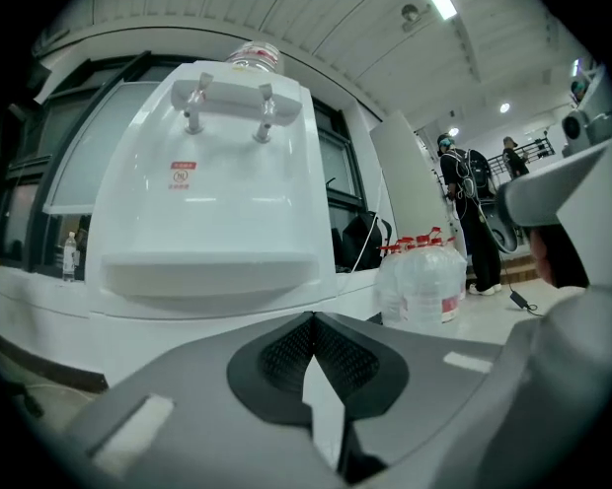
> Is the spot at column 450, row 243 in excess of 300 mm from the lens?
yep
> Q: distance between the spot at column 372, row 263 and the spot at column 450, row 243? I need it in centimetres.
50.7 cm
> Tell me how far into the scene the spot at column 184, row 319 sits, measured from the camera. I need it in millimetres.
107 mm
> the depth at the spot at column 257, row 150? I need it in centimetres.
19.9 cm
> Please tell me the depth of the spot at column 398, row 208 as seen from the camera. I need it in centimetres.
114.2 cm
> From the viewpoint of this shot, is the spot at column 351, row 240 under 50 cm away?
nope
